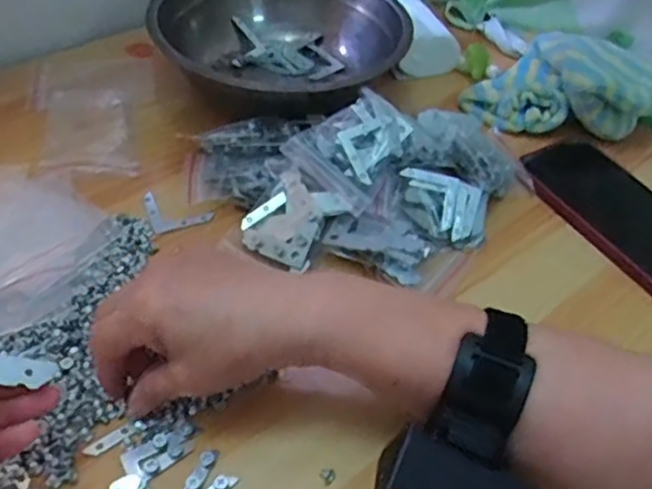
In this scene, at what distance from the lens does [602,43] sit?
1.909 ft

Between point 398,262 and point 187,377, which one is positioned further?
point 398,262

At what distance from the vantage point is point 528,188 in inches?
20.47

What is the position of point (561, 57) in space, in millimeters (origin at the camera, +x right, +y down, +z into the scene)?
(205, -163, 572)

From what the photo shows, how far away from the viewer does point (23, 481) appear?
1.120ft

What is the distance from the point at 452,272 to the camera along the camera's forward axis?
46.2 centimetres

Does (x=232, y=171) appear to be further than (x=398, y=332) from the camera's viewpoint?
Yes

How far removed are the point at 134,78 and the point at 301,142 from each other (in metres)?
0.217

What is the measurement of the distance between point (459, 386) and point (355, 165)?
0.186m

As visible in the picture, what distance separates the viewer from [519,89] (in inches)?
22.05

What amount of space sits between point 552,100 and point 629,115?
2.46 inches

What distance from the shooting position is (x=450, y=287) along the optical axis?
454 millimetres

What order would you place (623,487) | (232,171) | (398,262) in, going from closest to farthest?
(623,487)
(398,262)
(232,171)

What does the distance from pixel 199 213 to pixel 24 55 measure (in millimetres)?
268

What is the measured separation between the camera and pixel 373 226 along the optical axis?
45.4 cm

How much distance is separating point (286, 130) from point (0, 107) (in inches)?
9.49

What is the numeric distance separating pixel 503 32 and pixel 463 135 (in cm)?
21.1

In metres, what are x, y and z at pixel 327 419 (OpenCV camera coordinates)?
(0.001, 0.095, 0.368)

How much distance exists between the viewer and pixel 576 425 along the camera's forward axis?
1.018 ft

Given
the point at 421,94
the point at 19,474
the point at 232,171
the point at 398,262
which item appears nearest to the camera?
the point at 19,474

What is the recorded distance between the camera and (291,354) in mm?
321

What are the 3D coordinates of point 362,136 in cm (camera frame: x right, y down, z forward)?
(2.6, -7.6, 46.7)

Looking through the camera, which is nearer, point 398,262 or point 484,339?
point 484,339
